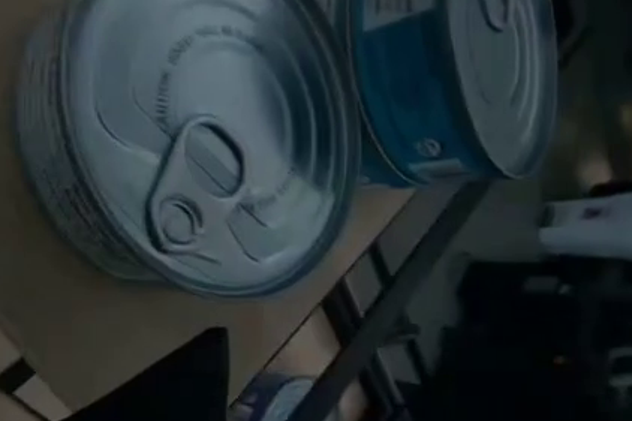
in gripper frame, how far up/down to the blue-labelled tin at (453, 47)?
0.063 m up
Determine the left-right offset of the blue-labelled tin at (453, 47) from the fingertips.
0.030 m right
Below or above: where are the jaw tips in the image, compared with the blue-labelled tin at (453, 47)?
below
